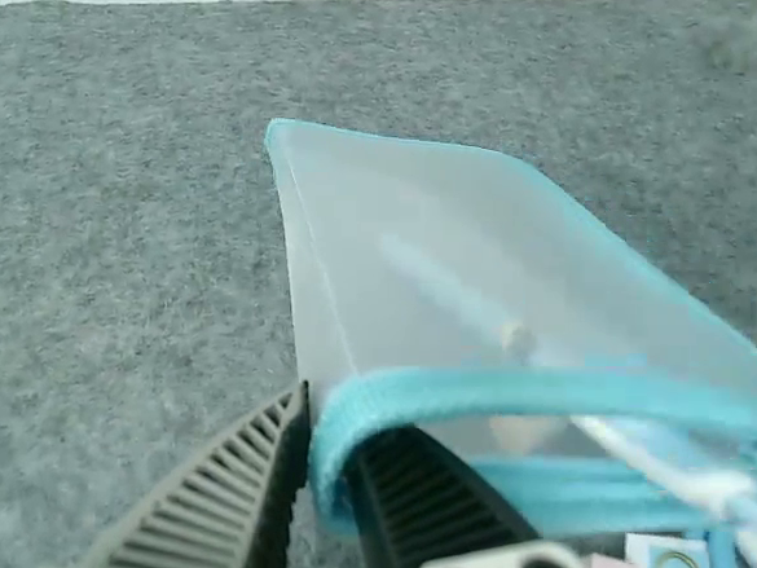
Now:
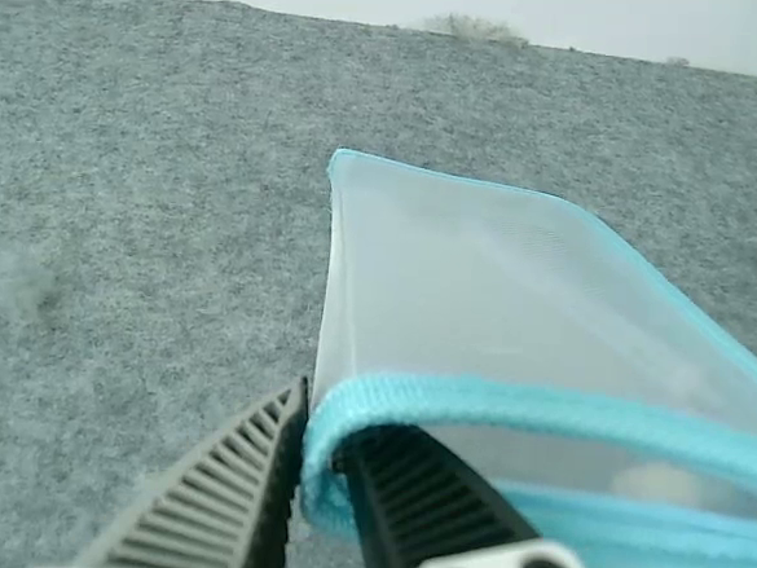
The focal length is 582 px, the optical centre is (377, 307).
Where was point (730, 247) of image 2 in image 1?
[582, 168]
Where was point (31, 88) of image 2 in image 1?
out of view
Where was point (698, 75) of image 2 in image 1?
[537, 5]
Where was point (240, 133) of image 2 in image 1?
[71, 137]
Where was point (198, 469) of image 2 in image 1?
on the gripper
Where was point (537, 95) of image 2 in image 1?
[382, 48]
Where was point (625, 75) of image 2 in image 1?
[467, 16]
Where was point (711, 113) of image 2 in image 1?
[553, 40]
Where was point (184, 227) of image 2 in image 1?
[20, 246]
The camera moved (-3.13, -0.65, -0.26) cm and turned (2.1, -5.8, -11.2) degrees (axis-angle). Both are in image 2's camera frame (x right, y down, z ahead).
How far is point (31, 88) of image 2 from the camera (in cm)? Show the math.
Same point in image 1: out of view, so can't triangulate
Depth by eye ≈ 32.2 cm
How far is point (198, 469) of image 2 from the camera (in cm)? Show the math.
Same point in image 1: it moves with the camera, so can't triangulate
Depth by eye ≈ 9.9 cm
